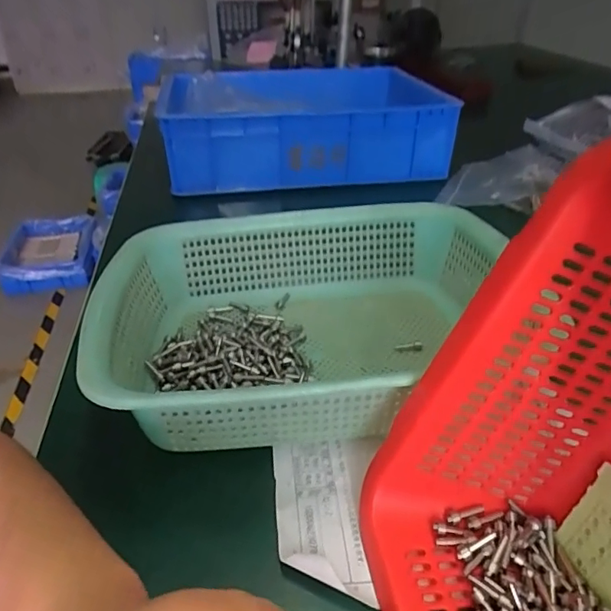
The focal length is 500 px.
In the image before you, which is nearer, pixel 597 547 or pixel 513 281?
pixel 513 281

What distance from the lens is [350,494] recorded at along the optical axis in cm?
30.2

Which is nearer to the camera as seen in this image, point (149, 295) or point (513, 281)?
point (513, 281)

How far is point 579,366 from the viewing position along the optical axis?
235 millimetres

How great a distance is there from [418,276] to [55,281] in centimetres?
140.7

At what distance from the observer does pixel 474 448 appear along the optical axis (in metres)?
0.263

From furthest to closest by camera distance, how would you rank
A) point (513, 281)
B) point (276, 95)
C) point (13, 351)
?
point (13, 351) > point (276, 95) > point (513, 281)

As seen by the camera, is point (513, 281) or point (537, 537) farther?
point (537, 537)

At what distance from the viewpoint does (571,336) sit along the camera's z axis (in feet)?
0.748

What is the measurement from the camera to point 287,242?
441 millimetres

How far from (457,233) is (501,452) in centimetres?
22.0

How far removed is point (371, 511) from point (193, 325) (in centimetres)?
22.5

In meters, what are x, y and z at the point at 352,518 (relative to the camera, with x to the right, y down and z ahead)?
(0.027, 0.123, 0.290)

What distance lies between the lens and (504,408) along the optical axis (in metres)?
0.248

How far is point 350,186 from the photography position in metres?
0.671

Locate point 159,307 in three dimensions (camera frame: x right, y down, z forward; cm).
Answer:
(-12.3, 0.2, 42.3)

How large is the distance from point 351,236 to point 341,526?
0.807 feet

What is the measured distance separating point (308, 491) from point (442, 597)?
9.3cm

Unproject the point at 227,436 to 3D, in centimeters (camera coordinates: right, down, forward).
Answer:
(-4.8, 7.9, 30.6)

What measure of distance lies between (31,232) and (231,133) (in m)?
1.380

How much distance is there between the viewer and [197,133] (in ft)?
1.928

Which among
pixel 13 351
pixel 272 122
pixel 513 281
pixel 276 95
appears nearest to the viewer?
pixel 513 281

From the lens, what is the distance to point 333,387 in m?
0.266
